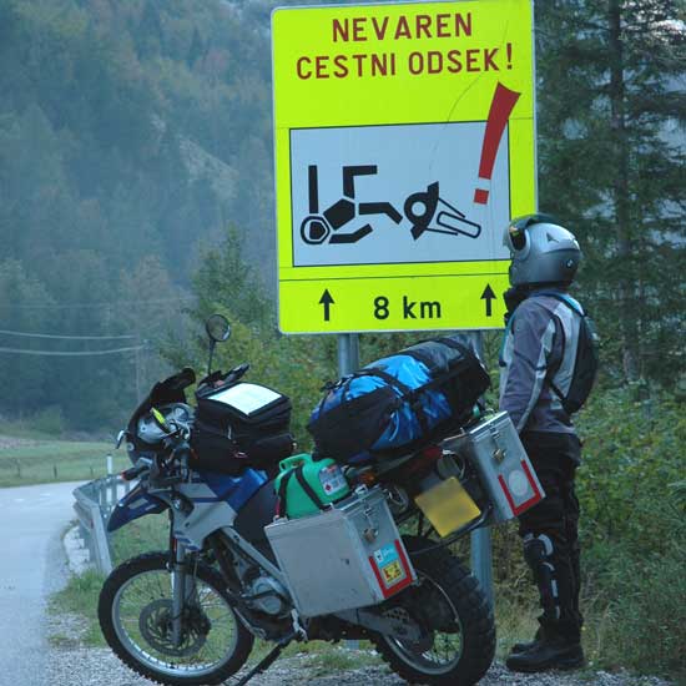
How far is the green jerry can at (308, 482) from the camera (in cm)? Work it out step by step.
Endpoints: (274, 486), (350, 486)
Real size ~ 29.3 cm
Size in the image = 350 - 274 = 76 px
Focal length ~ 2760 px
Depth = focal length * real size / size in the image = 2760 * 29.3 / 76 = 1064.1 cm
